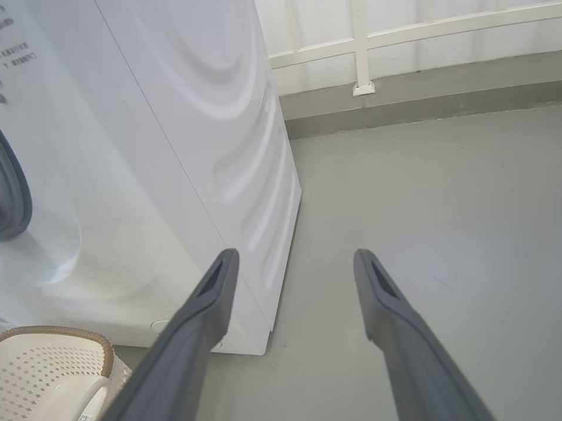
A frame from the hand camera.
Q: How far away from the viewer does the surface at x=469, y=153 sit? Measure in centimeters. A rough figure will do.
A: approx. 64 cm
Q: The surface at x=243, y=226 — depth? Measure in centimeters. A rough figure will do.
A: approx. 37 cm
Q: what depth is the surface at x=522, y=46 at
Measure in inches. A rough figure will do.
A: approx. 31 in
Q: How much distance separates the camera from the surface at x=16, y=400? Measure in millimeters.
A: approx. 449 mm
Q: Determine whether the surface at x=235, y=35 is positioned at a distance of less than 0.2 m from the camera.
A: no
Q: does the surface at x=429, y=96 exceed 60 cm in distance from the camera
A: yes
